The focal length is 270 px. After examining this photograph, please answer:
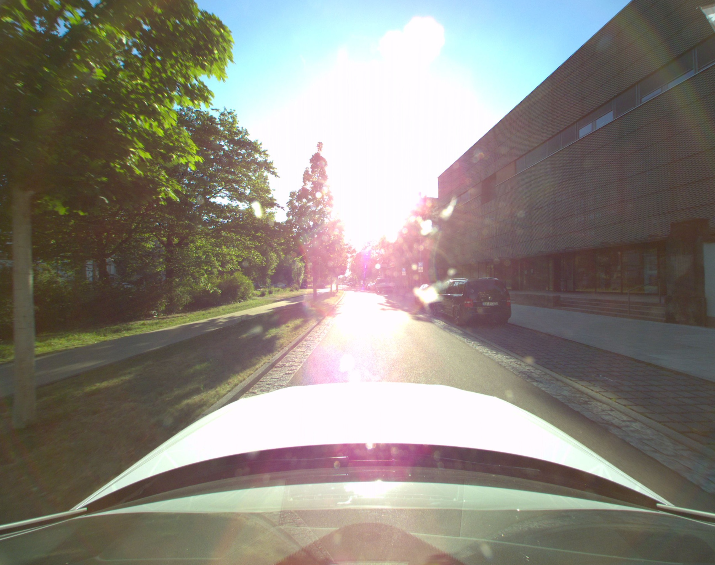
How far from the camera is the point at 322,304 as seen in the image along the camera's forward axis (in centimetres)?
1843

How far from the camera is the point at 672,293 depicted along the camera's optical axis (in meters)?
8.16

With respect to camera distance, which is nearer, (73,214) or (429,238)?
(73,214)

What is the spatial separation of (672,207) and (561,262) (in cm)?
650

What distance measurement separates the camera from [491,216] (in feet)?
80.8

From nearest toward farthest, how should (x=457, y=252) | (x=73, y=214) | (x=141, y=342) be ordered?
1. (x=73, y=214)
2. (x=141, y=342)
3. (x=457, y=252)

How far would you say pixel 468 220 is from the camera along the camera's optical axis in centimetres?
2852

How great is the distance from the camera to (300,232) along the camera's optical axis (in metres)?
16.5

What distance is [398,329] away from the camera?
9.28 m

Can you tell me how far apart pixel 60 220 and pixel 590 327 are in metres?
11.9

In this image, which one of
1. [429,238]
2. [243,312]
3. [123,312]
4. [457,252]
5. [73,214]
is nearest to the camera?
[73,214]

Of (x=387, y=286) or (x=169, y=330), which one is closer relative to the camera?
(x=169, y=330)

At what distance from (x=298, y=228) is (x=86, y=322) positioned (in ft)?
34.1

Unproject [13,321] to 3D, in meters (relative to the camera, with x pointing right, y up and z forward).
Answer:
(-8.50, -0.98, 6.52)

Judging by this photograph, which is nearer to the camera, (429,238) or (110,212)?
(110,212)

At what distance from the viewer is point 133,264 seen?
37.5 feet

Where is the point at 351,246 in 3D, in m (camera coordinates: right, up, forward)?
(-1.15, 3.60, 28.10)

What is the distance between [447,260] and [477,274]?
665 centimetres

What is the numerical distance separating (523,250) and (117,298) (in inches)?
952

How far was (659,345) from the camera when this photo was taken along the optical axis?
613 centimetres

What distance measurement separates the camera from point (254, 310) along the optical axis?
1548 centimetres

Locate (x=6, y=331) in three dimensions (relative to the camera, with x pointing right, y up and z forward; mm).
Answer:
(-8302, -1160, 6237)

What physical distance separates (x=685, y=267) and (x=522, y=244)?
13.5 meters
